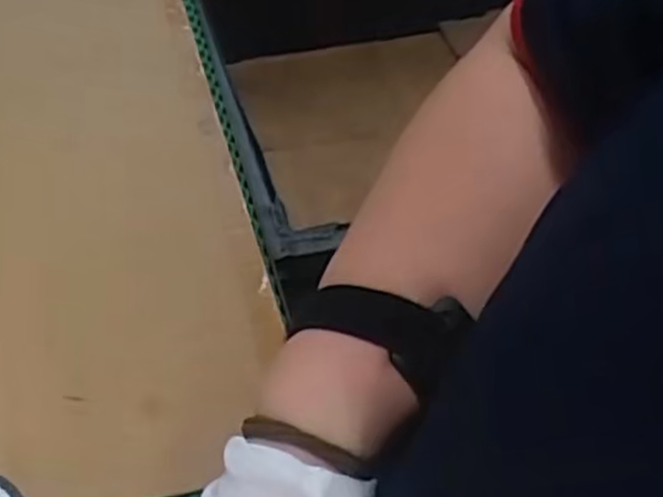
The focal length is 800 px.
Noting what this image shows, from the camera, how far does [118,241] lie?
2.014 ft

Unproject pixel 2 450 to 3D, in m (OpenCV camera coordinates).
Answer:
(-0.224, 0.138, 0.518)

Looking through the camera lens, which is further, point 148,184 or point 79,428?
point 148,184

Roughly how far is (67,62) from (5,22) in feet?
0.28

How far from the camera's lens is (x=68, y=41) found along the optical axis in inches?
29.58

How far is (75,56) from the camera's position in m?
0.75

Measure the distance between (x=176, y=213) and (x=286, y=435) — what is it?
15.14 inches

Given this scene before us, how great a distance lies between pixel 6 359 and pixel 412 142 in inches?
14.18

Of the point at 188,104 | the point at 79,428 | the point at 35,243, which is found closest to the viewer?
the point at 79,428

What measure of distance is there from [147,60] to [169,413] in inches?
14.89

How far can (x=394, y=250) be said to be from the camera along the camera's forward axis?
12.65 inches

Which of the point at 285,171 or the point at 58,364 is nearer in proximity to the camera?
the point at 58,364

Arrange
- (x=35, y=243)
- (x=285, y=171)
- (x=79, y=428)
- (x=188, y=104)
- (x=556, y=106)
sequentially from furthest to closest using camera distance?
(x=285, y=171) → (x=188, y=104) → (x=35, y=243) → (x=79, y=428) → (x=556, y=106)

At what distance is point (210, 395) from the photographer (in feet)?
1.73

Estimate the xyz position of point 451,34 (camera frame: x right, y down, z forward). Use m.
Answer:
(0.260, -0.473, 1.861)

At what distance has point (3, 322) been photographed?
0.59 meters

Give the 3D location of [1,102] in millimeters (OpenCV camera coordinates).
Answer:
(-304, -136, 714)

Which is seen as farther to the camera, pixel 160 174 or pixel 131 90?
pixel 131 90

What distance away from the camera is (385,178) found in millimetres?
354

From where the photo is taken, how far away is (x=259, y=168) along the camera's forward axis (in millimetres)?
829

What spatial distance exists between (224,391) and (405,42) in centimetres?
145.1

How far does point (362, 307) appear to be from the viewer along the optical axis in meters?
0.31

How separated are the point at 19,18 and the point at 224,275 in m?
0.37
